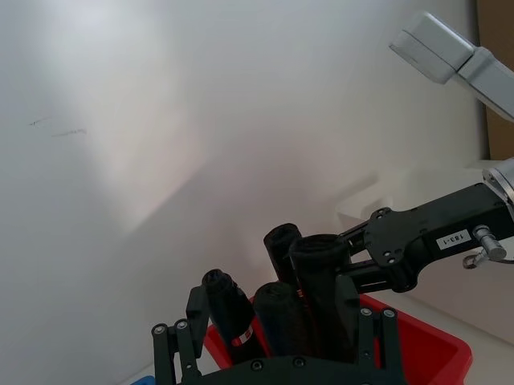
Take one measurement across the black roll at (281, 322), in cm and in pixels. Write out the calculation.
True span ≈ 3.7 cm
Edge pixels: (263, 329), (305, 315)
Span in pixels = √((305 - 263)² + (329 - 315)²) = 44 px
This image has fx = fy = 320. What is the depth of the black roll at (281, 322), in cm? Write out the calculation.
Distance from the camera = focal length · true span / span in pixels = 320 · 3.7 / 44 = 26.9 cm
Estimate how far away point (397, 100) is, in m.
0.645
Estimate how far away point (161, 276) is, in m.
0.464
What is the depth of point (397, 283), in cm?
22.3
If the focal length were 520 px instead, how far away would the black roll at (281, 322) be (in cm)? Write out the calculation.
Distance from the camera = focal length · true span / span in pixels = 520 · 3.7 / 44 = 43.7 cm
